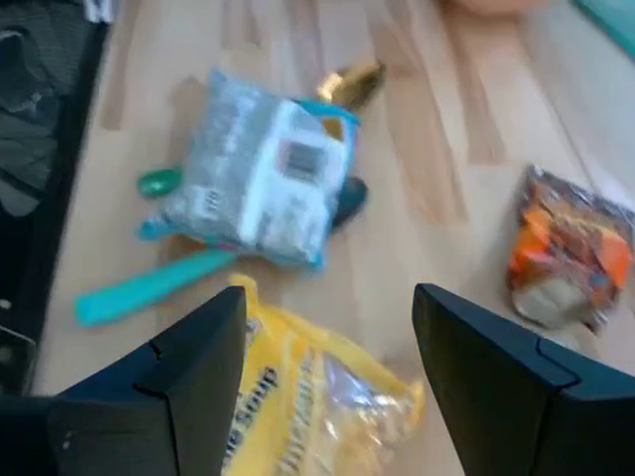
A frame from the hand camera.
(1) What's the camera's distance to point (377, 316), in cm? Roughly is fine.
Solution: 26
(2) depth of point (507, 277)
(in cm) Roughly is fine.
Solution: 28
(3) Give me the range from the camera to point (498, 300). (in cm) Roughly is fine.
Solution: 27
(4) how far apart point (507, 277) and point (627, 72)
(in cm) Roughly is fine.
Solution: 25
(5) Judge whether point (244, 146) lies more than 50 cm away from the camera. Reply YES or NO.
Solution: NO
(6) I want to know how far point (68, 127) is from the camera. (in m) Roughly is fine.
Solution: 0.31
